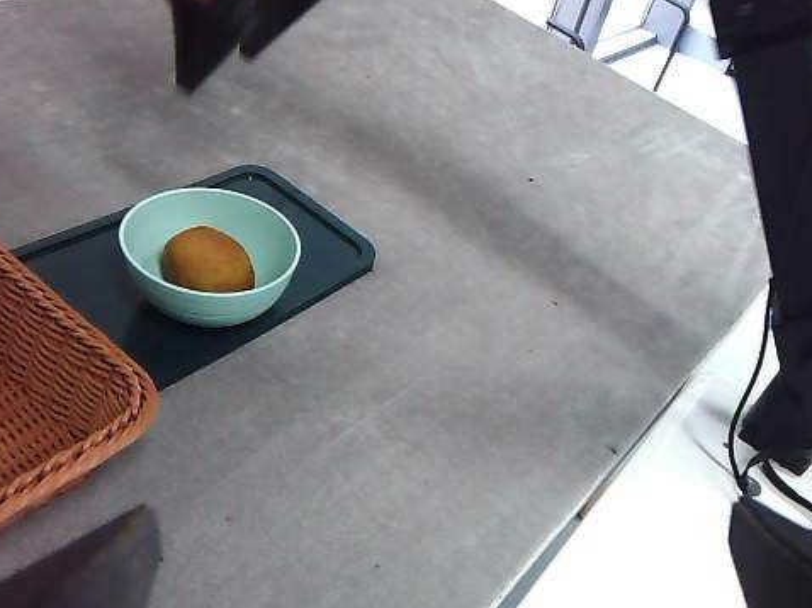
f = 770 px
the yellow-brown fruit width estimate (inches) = 2.4
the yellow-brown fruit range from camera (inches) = 21.4
